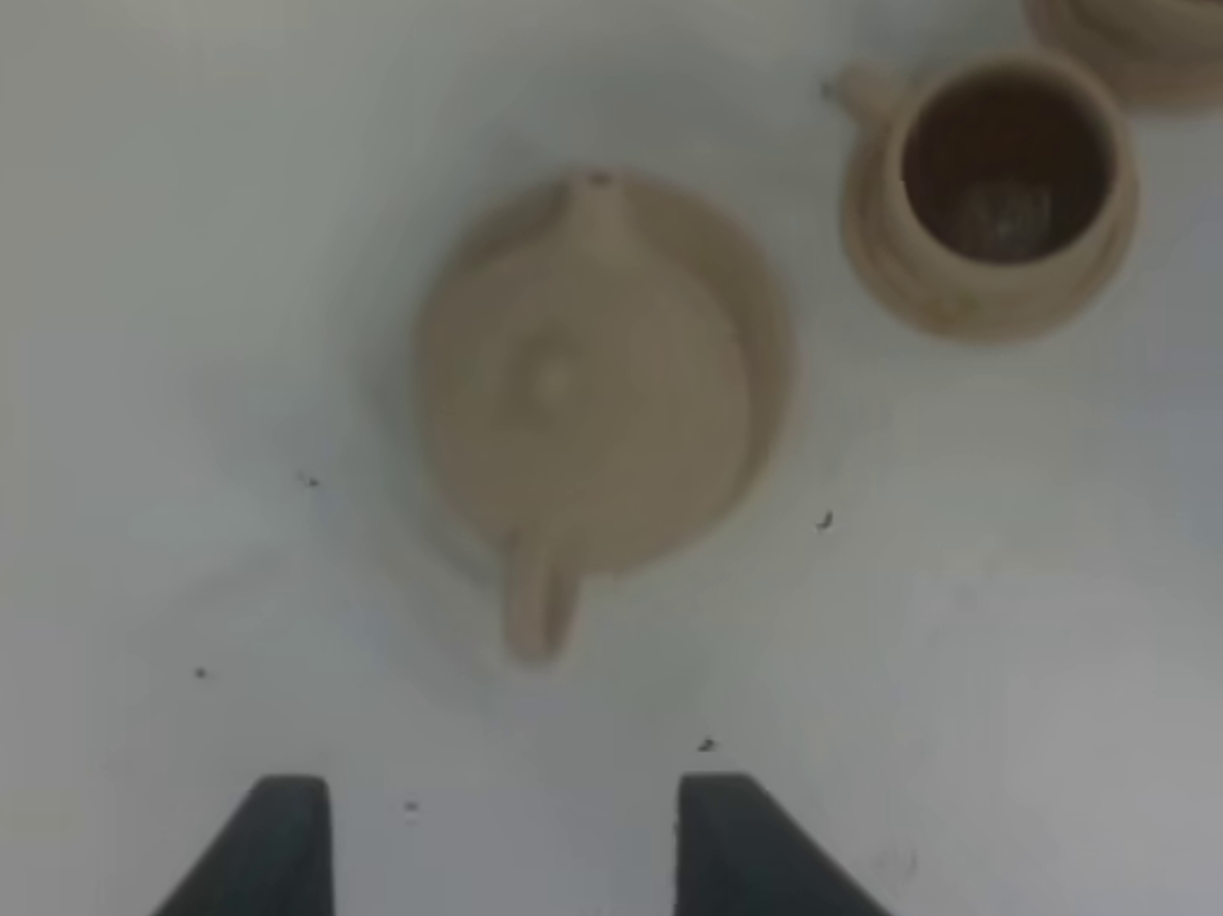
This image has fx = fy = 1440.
depth of the pale tan dome-shaped clay teapot = 0.365 metres.
width of the pale tan dome-shaped clay teapot in scene = 0.091 metres.
